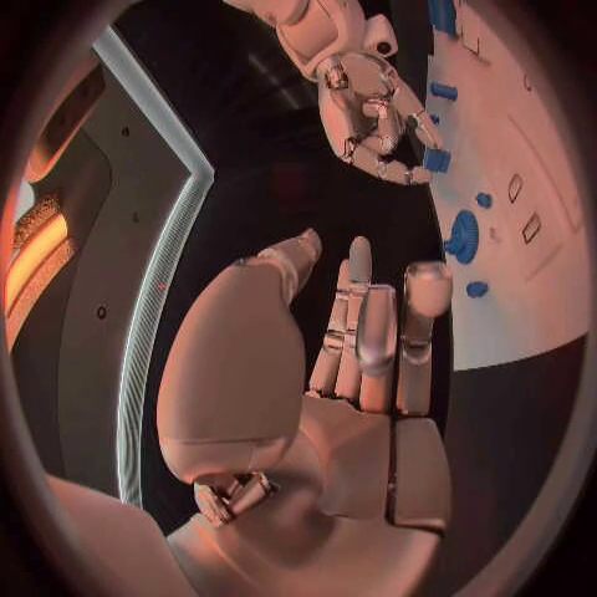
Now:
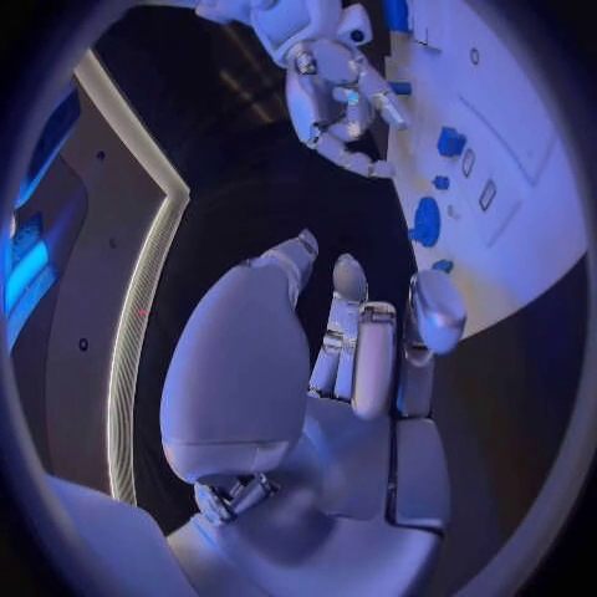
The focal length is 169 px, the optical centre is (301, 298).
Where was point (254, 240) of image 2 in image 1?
[278, 227]
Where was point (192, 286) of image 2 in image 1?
[213, 266]
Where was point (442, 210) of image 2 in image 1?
[482, 229]
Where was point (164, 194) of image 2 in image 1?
[189, 173]
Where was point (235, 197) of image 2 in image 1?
[261, 181]
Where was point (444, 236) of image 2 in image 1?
[482, 257]
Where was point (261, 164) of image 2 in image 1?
[289, 150]
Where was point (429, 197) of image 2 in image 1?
[469, 211]
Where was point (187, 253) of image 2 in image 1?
[209, 232]
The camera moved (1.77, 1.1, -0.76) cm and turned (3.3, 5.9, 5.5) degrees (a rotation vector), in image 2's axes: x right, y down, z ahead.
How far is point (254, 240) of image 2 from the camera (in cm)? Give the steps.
Match in image 1: (278, 227)
Lens distortion: too large to triangulate
Estimated depth ≈ 86.8 cm
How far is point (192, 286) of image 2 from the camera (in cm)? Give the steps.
Match in image 1: (213, 266)
Lens distortion: too large to triangulate
Estimated depth ≈ 94.9 cm
